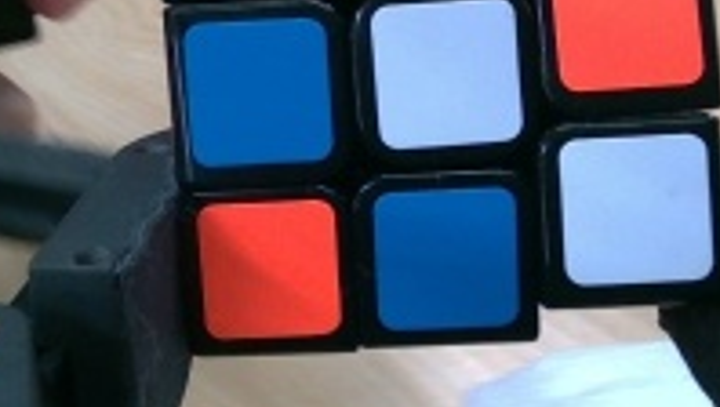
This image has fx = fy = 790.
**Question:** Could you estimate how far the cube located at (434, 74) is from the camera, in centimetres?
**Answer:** About 8.2 cm.

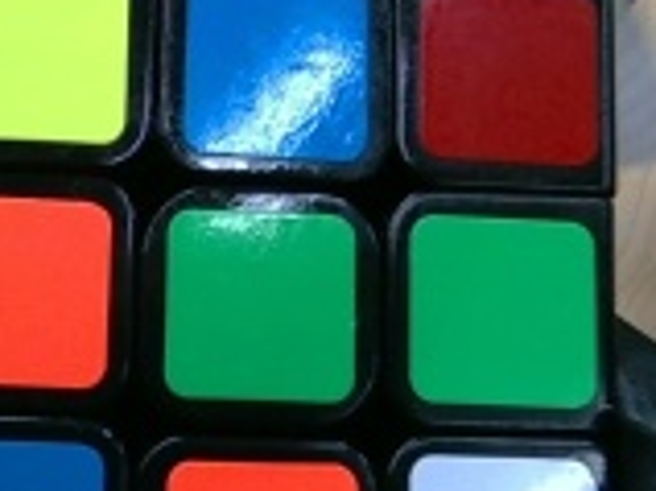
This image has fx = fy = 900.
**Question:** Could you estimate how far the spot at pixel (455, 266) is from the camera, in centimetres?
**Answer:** About 8.2 cm.

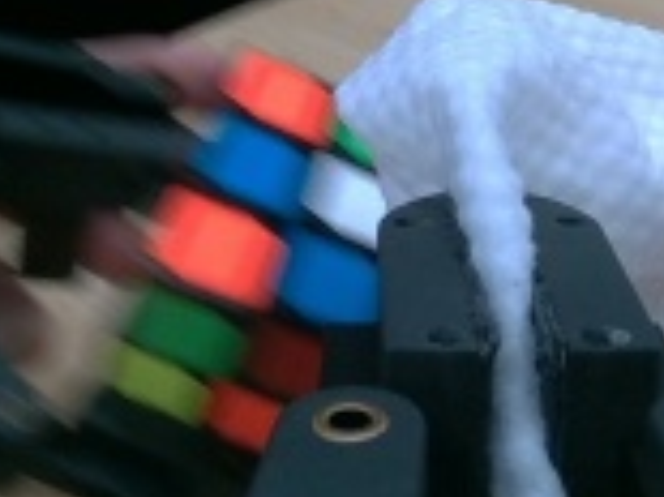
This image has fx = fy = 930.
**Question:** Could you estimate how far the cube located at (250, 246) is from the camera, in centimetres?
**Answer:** About 16.7 cm.

